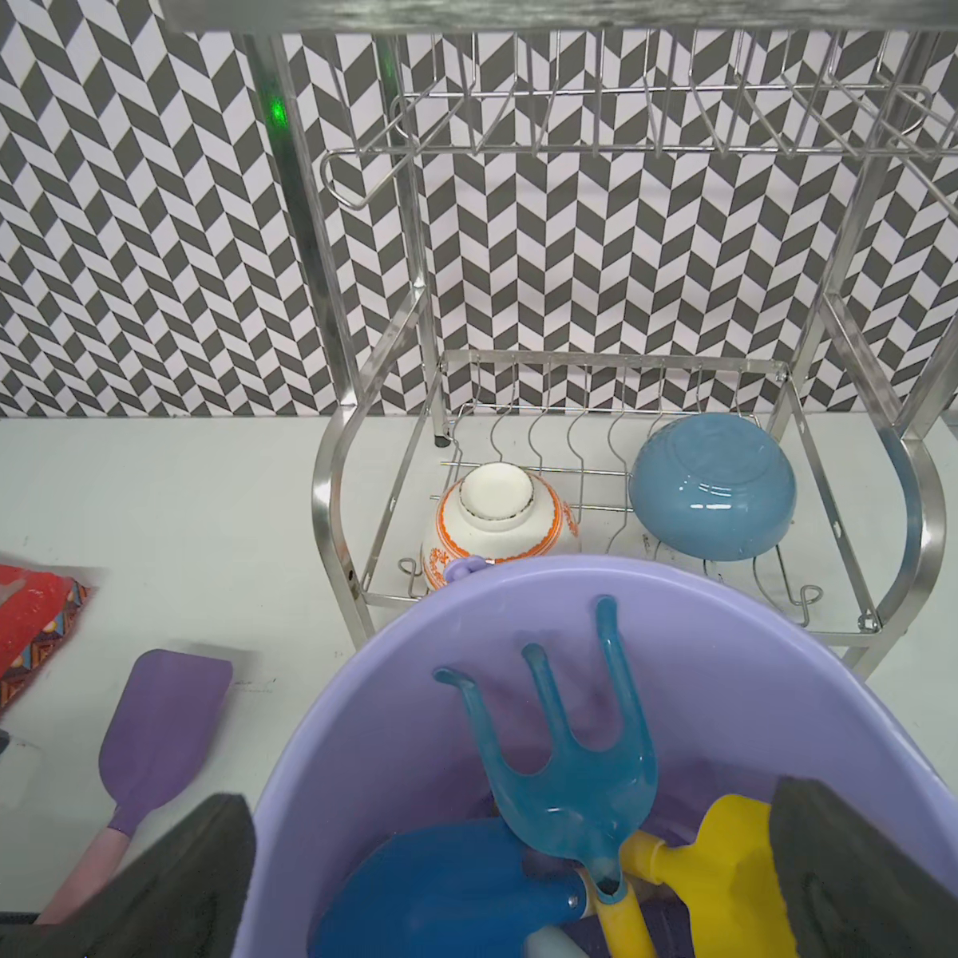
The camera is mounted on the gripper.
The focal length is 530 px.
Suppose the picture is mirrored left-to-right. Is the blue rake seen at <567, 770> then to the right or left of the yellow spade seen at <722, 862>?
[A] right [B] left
A
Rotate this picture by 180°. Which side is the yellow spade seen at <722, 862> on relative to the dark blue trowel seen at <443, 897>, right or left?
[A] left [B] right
A
